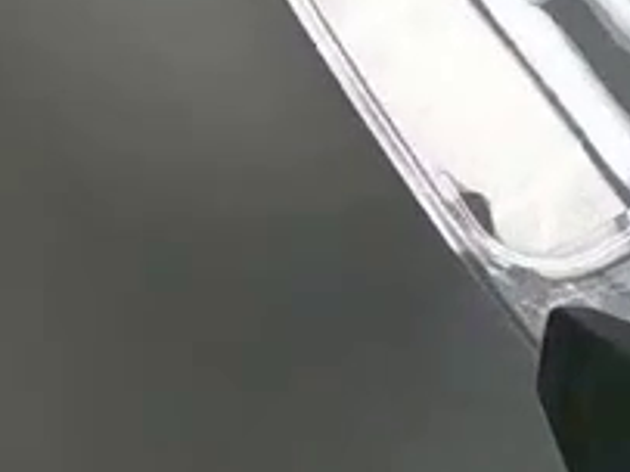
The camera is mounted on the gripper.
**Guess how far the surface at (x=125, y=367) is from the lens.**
Measured from the camera, the surface at (x=125, y=367) is 11.8 in away.

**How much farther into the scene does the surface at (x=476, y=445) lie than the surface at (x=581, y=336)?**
The range offset of the surface at (x=476, y=445) beyond the surface at (x=581, y=336) is 7.6 in.

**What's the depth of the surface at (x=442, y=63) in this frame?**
The distance from the camera to the surface at (x=442, y=63) comes out to 11.5 in.

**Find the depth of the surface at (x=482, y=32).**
The camera sees the surface at (x=482, y=32) at a depth of 11.5 in.

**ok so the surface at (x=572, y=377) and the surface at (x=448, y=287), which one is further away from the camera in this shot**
Looking at the surface at (x=572, y=377) and the surface at (x=448, y=287), the one further back is the surface at (x=448, y=287).

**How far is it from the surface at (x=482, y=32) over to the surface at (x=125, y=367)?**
The Euclidean distance from the surface at (x=482, y=32) to the surface at (x=125, y=367) measures 5.5 in.

